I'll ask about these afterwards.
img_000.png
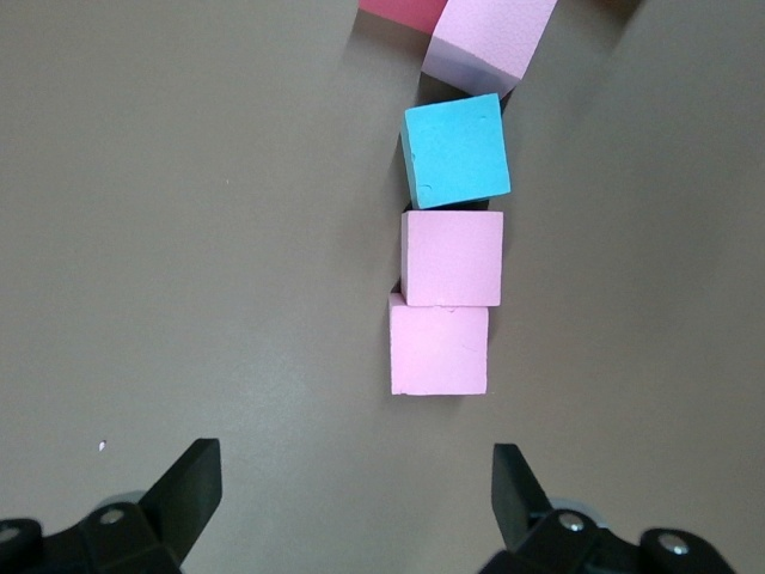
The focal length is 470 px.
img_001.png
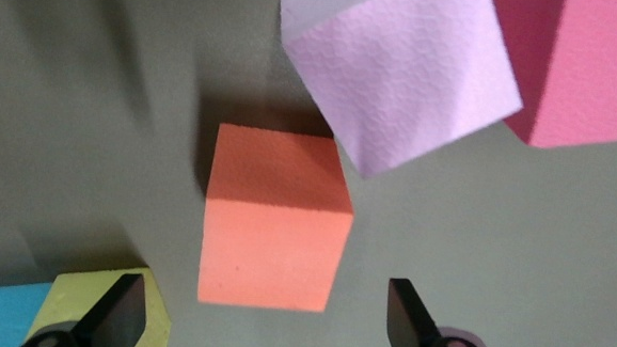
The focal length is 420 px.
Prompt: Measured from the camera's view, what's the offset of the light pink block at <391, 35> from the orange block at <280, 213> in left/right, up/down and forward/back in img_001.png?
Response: Right 3.4 cm, up 6.0 cm, back 4.0 cm

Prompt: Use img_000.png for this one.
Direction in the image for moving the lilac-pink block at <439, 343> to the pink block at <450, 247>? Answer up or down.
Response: Up

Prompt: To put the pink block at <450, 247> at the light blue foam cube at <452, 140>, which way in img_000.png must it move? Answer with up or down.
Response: Up

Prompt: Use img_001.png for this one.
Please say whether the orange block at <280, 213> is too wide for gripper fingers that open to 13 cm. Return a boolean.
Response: False

